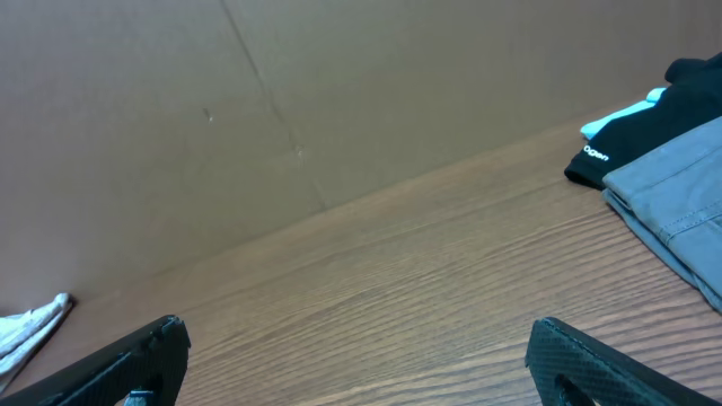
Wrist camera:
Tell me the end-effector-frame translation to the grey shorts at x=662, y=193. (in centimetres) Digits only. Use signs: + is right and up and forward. (26.3, -5.3, 21.9)
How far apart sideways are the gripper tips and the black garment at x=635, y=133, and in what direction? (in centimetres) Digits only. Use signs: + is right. 30.3
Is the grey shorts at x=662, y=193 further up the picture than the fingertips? yes
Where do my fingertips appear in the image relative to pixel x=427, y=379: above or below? above
